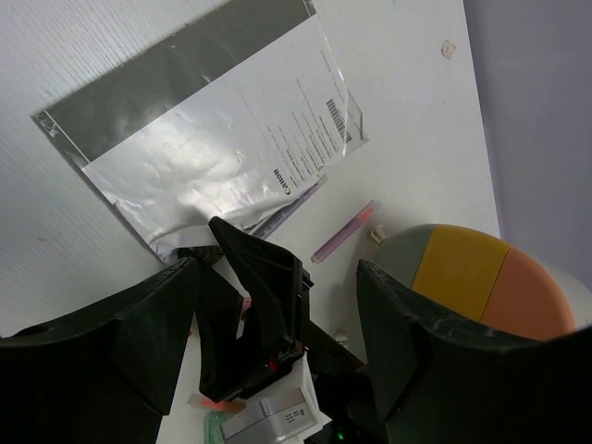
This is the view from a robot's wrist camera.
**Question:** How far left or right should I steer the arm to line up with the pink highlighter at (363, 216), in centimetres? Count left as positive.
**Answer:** -10.1

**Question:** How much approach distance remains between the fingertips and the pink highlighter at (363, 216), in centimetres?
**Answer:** 23.0

